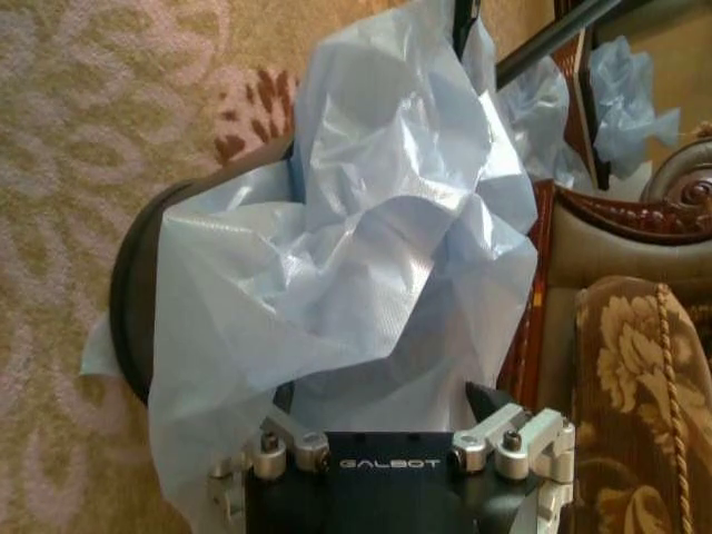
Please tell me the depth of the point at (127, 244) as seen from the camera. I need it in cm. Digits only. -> 36.5
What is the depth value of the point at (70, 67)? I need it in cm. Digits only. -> 34.6
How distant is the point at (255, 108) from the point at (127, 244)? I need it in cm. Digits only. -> 22.0
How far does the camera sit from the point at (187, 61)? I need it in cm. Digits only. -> 43.0
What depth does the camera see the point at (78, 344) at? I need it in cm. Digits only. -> 34.9
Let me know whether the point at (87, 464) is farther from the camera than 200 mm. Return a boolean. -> true
